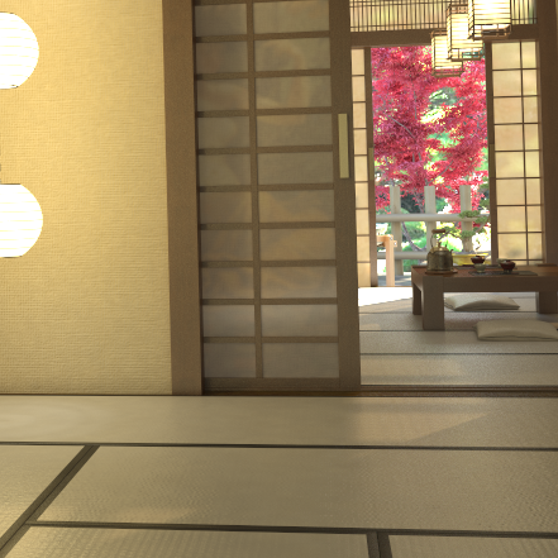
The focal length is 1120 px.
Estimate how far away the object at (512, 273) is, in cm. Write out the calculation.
Edge pixels: (462, 275), (538, 274)
Real size: about 49.6 cm
Apparent size = sqrt((538 - 462)^2 + (275 - 274)^2) = 76 px
Depth = focal length * real size / apparent size = 1120 * 49.6 / 76 = 730.9 cm
